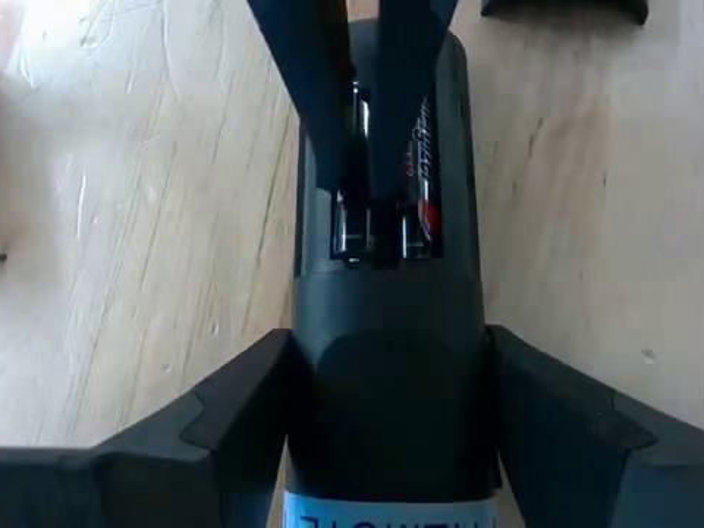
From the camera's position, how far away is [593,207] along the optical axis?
119mm

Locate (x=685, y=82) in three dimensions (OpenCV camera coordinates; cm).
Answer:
(8.7, -4.7, 12.5)

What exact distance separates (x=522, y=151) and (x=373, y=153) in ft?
0.180

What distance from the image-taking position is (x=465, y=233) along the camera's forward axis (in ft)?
0.312

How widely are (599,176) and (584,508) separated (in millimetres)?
83

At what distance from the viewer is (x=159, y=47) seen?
0.142 meters

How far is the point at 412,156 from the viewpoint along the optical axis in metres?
0.095

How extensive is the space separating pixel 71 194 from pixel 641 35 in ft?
0.536

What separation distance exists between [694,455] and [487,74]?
0.344ft

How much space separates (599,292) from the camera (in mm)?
113

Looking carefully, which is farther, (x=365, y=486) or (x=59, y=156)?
(x=59, y=156)

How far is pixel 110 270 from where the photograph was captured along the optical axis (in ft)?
0.410

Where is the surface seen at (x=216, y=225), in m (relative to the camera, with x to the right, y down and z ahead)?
(-0.036, -0.010, 0.126)

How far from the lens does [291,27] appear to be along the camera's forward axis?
71 millimetres

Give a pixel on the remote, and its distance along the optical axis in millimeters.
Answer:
(387, 294), 87 millimeters

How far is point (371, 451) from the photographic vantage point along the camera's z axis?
8.1cm

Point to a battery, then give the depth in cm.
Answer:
(421,162), 9.5 cm
